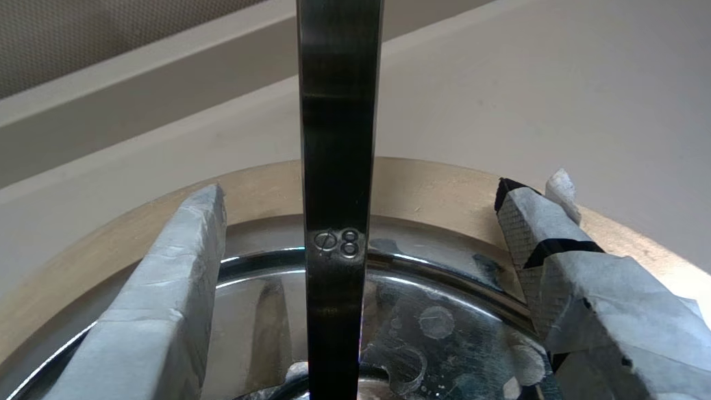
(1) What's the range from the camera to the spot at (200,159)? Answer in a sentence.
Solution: The distance from the camera to the spot at (200,159) is 17.7 centimetres.
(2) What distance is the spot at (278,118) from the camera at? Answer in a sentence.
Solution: Relative to the camera, the spot at (278,118) sits at a depth of 18.6 centimetres.
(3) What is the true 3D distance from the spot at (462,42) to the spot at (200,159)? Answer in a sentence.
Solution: The distance separating the spot at (462,42) and the spot at (200,159) is roughly 12.7 centimetres.
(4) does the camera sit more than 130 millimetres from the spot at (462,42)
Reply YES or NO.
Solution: YES
